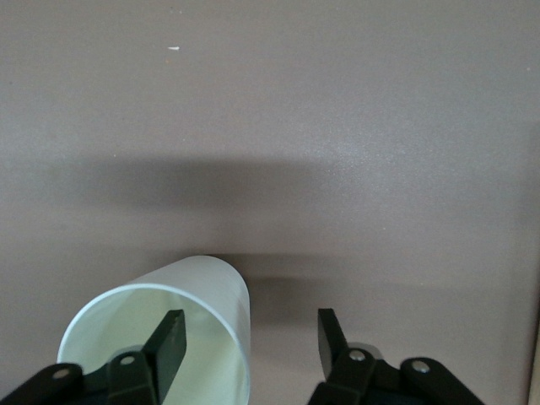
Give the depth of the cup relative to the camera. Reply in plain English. Close to 5.4 inches.
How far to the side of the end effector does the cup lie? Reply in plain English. 0.7 inches left to line up with the cup.
